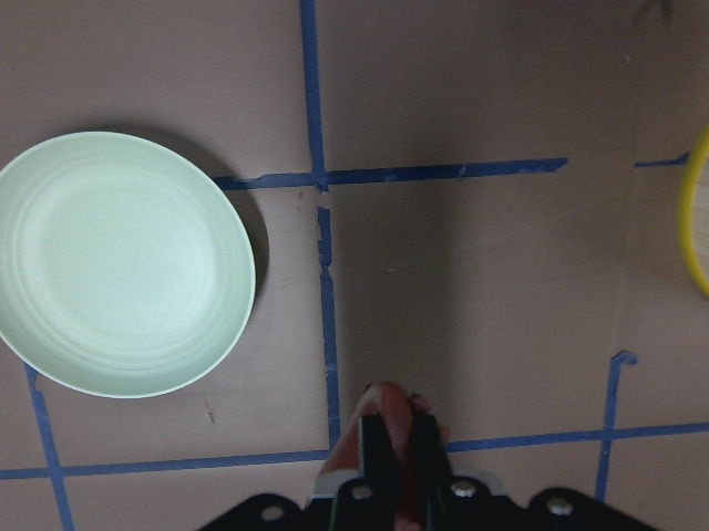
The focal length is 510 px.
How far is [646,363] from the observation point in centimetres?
44.4

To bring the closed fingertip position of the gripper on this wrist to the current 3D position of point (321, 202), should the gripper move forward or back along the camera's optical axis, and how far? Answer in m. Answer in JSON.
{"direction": "forward", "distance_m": 0.231}

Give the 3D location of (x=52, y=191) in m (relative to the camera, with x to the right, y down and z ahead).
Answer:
(-0.223, -0.053, 0.371)

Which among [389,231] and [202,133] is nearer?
[202,133]

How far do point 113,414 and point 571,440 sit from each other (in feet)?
1.314

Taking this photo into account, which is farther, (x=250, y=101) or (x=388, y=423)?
(x=250, y=101)

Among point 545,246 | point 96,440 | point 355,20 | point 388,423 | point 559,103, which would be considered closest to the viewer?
point 388,423

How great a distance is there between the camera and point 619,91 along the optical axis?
0.379 m

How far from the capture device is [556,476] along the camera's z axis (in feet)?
1.547

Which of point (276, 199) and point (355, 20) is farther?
point (276, 199)

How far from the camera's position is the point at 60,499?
0.451 m

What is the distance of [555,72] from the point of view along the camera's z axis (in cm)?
37.3

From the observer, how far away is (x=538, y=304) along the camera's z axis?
0.424 m

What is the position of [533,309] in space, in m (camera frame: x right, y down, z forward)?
(0.144, 0.037, 0.424)

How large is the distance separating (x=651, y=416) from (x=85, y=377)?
0.483 meters

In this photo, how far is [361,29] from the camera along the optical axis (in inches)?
14.10

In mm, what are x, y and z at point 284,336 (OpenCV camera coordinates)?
(-62, 59, 420)

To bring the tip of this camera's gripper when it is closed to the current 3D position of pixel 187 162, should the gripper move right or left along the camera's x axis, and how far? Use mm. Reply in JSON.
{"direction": "left", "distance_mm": 127}

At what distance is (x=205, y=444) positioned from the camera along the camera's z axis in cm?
44.4

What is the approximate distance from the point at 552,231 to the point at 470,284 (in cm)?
7.7

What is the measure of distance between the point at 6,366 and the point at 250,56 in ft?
1.037

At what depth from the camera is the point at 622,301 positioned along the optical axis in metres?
0.426

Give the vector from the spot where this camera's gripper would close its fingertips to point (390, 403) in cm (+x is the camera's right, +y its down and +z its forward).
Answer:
(-0.2, -1.5, 0.1)

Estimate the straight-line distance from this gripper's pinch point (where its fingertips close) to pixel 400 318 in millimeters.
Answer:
262

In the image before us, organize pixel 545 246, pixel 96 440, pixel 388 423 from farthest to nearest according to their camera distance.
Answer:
pixel 96 440, pixel 545 246, pixel 388 423

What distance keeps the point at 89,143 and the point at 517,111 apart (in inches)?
12.13

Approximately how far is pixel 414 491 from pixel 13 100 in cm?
38.5
